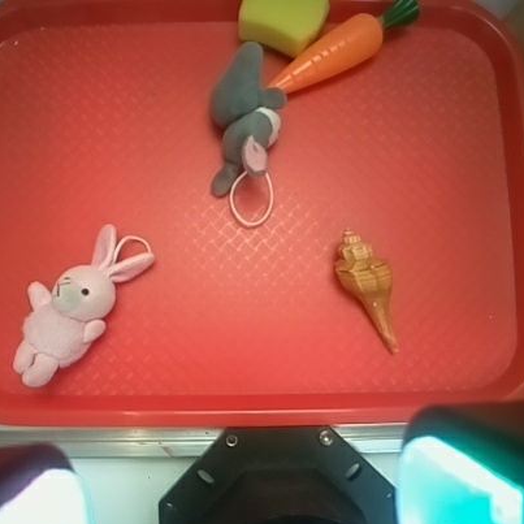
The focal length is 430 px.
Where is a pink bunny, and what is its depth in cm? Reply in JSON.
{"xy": [74, 307], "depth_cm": 25.2}
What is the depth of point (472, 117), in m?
0.288
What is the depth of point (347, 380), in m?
0.277
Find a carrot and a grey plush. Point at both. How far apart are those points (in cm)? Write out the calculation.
Carrot: at (334, 50), depth ~ 26.6 cm
Grey plush: at (247, 116), depth ~ 24.7 cm
Gap across the image ~ 7.8 cm
Depth gap = 26.6 - 24.7 = 1.9 cm
Total distance = sqrt(gap across the image**2 + depth gap**2) = sqrt(7.8**2 + 1.9**2) = 8.0 cm
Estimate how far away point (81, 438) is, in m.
0.273
